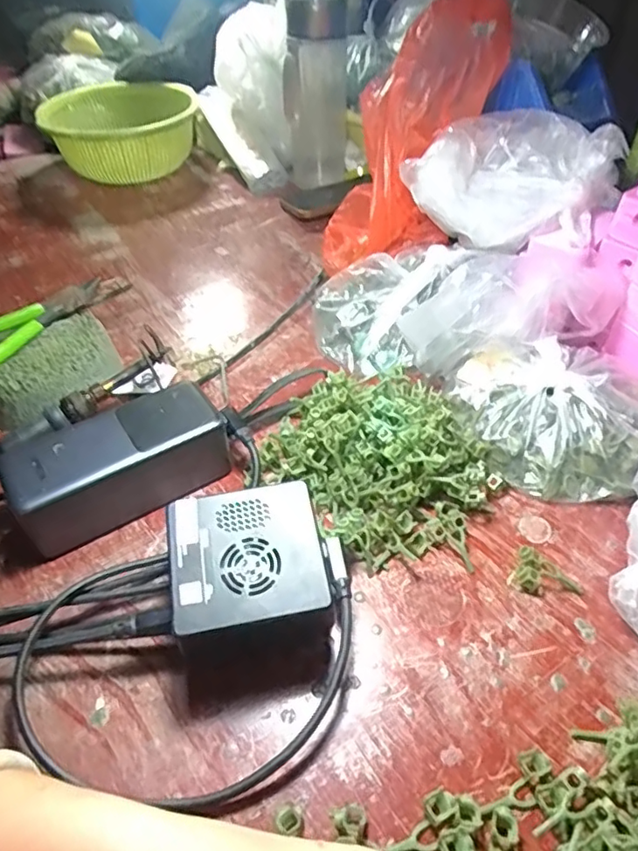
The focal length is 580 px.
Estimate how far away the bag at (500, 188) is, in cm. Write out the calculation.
Edges: (427, 216), (617, 126)
True span: about 16.6 cm
Span in pixels = sqrt((617 - 427)^2 + (216 - 126)^2) = 210 px
Depth = focal length * true span / span in pixels = 580 * 16.6 / 210 = 45.8 cm
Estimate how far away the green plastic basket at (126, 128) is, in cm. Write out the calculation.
Edges: (35, 123), (194, 123)
True span: about 20.0 cm
Span in pixels = 194 - 35 = 159 px
Depth = focal length * true span / span in pixels = 580 * 20.0 / 159 = 73.0 cm
